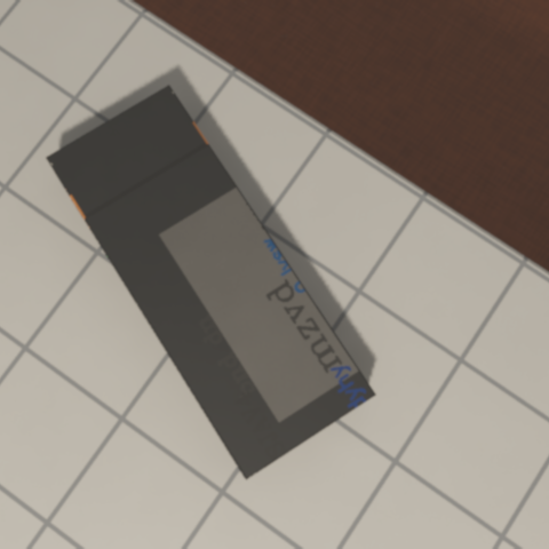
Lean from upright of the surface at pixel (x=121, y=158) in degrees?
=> 90
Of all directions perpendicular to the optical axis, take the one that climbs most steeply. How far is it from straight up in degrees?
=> 78
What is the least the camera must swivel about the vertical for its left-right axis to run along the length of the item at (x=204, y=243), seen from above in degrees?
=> 57
